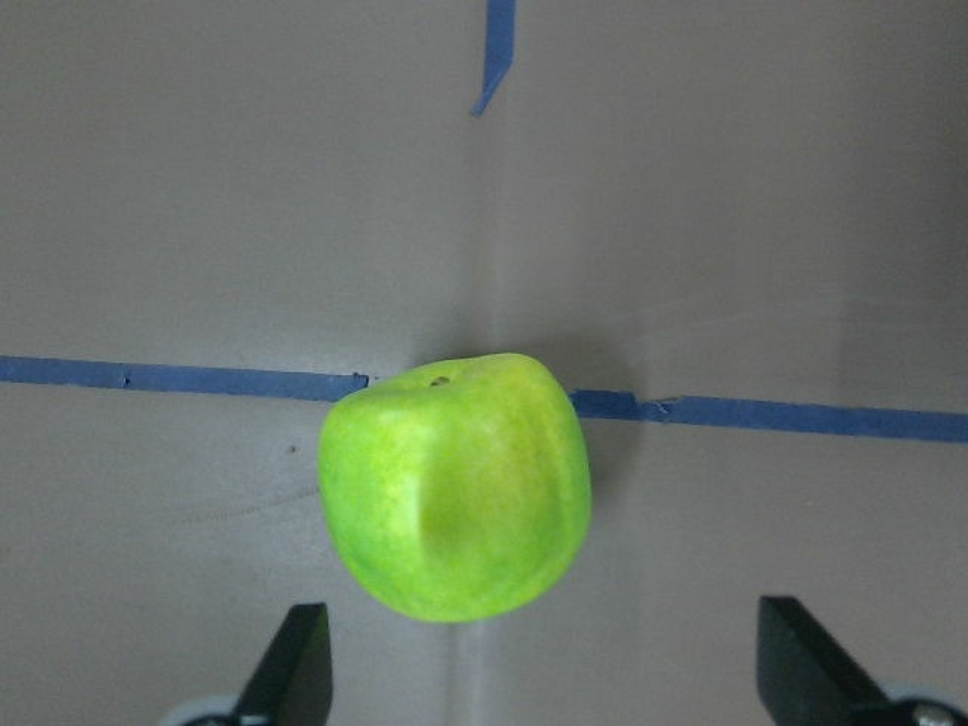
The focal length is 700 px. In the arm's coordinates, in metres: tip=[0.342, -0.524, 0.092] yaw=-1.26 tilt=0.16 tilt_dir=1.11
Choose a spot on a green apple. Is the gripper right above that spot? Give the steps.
Green apple: pixel (456, 490)
Where the gripper would land: (544, 573)
Error right in the image ≈ -0.021 m
Error up in the image ≈ 0.026 m
Image right, in the arm's axes = (cos(yaw), sin(yaw)) = (cos(-1.26), sin(-1.26)) = (0.306, -0.952)
Image up, in the arm's axes = (-sin(yaw), cos(yaw)) = (0.952, 0.306)
Move = error right × image right + error up × image up = -0.021 × (0.306, -0.952) + 0.026 × (0.952, 0.306) = (0.018, 0.028) m
Target = tip + move = (0.342, -0.524) + (0.018, 0.028) = (0.360, -0.496) m
Distance to move = √(0.018² + 0.028²) = 0.033 m
Lined up (within 0.02 m)? 0.033 ≥ 0.02, so no
